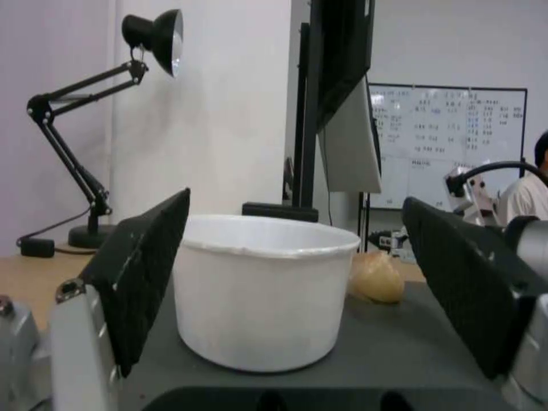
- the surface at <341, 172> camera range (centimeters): 203.8
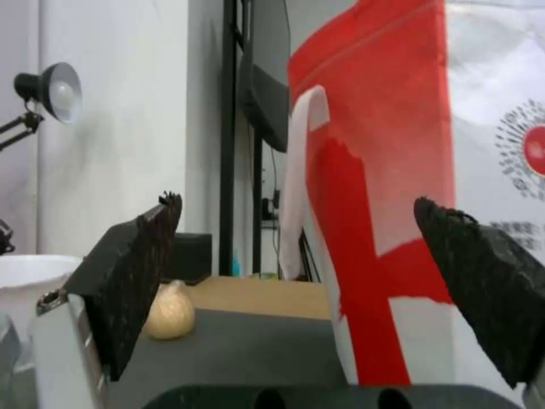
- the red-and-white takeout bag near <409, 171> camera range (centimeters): 17.5
